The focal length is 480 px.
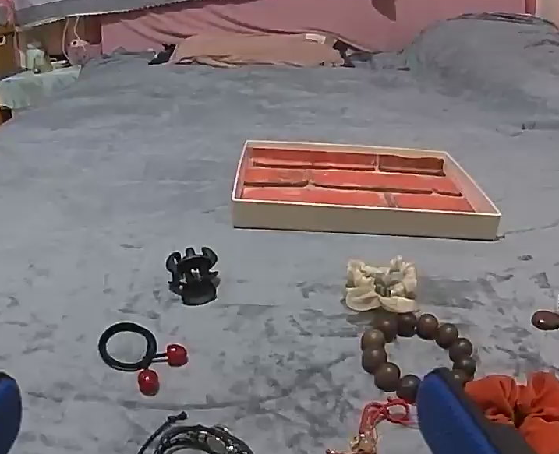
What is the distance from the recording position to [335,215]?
1.803 ft

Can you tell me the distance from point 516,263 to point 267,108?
734mm

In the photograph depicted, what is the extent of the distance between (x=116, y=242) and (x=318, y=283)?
0.228m

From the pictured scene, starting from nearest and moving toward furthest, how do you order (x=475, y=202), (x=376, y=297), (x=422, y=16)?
(x=376, y=297), (x=475, y=202), (x=422, y=16)

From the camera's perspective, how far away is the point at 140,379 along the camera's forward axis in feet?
1.047

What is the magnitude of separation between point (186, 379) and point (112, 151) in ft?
1.896

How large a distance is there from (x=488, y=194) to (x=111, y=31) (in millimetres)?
1850

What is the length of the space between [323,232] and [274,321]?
18.1cm

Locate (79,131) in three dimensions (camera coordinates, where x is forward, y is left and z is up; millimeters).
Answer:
(905, 403, 196)

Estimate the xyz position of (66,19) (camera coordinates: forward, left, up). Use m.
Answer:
(1.921, 0.959, 0.973)

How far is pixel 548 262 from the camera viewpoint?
508mm

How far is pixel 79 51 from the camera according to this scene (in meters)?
1.999

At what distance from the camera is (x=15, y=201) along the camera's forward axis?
23.68 inches

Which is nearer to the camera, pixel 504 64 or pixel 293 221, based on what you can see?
pixel 293 221

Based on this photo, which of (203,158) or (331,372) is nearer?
(331,372)

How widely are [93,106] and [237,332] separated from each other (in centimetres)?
93.0

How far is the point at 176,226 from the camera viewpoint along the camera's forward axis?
55.7 centimetres

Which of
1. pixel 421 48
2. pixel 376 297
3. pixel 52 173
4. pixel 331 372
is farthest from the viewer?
pixel 421 48

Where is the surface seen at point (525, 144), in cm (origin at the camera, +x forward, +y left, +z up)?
(90.9, -52.3, 17.1)

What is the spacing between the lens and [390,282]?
0.444 m

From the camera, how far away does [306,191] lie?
0.662 m

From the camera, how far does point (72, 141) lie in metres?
0.858

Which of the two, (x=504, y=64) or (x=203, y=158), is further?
(x=504, y=64)
